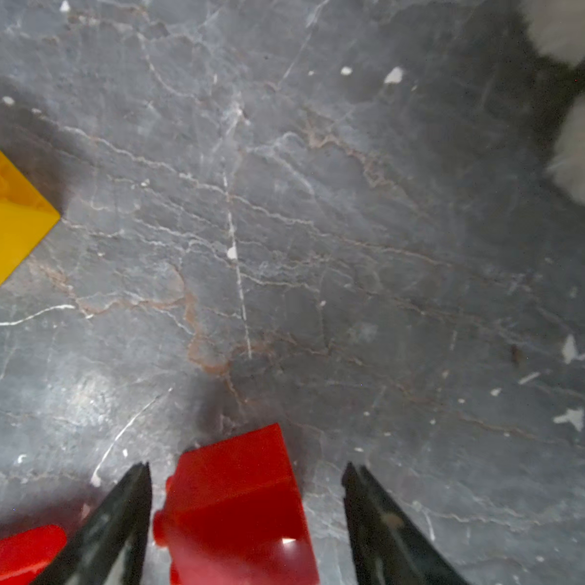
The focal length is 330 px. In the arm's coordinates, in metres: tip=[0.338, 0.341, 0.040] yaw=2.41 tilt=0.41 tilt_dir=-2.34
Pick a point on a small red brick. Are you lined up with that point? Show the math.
Small red brick: pixel (231, 500)
Going straight down, the gripper lands at: (254, 480)
Gap right in the image ≈ -0.006 m
Gap up in the image ≈ -0.004 m
Image right, in the arm's axes = (cos(yaw), sin(yaw)) = (cos(2.41), sin(2.41)) = (-0.744, 0.668)
Image up, in the arm's axes = (-sin(yaw), cos(yaw)) = (-0.668, -0.744)
Move = gap right · image right + gap up · image up = -0.006 · (-0.744, 0.668) + (-0.004) · (-0.668, -0.744) = (0.007, -0.001) m
New position = tip + move = (0.338, 0.341) + (0.007, -0.001) = (0.345, 0.340) m
Distance to move = √(0.007² + (-0.001)²) = 0.007 m
Lined up (within 0.02 m)? 0.007 < 0.02, so yes
